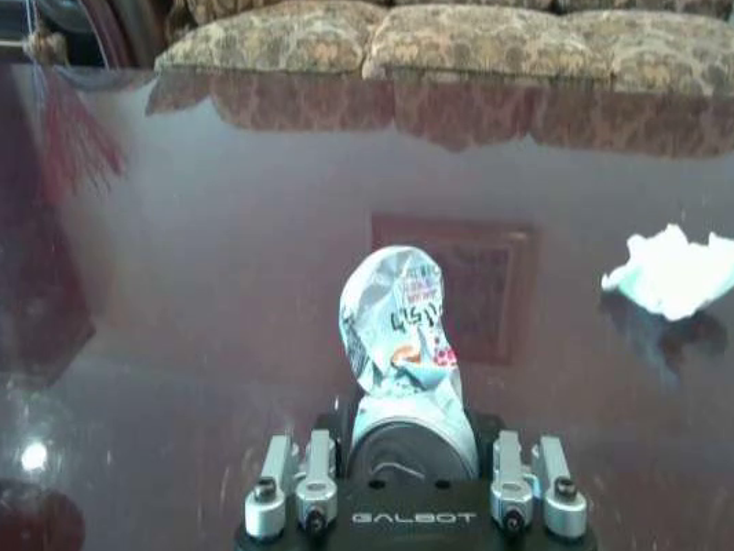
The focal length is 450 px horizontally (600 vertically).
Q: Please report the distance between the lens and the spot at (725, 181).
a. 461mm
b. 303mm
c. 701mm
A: a.
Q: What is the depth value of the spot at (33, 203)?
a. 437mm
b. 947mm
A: a.
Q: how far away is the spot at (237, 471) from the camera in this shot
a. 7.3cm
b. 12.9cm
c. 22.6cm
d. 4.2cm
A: c.
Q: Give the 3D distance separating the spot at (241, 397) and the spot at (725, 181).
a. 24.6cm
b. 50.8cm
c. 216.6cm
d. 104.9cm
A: b.
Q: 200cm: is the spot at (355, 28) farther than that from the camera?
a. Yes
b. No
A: b.
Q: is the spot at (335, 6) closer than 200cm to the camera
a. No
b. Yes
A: b.
